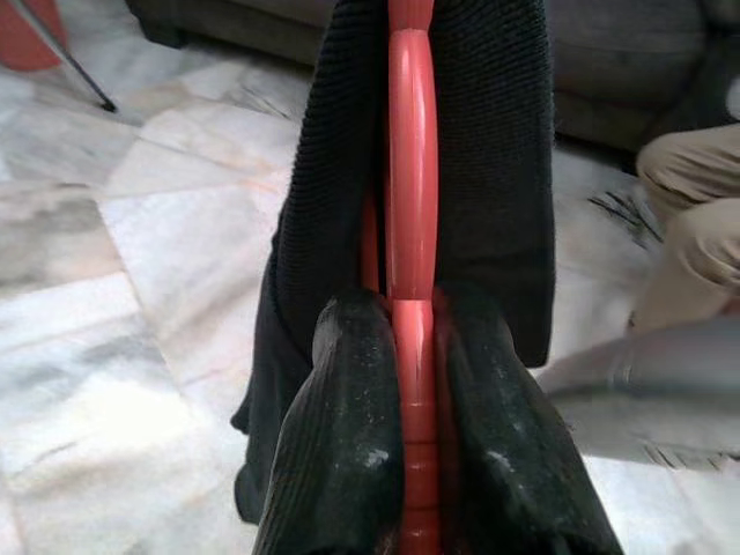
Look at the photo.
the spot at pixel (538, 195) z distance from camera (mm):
109
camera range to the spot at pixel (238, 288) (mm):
951
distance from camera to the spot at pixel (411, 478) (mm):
71
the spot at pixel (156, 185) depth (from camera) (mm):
1070
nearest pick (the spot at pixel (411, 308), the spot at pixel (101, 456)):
spot at pixel (411, 308)
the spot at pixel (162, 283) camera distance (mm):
923
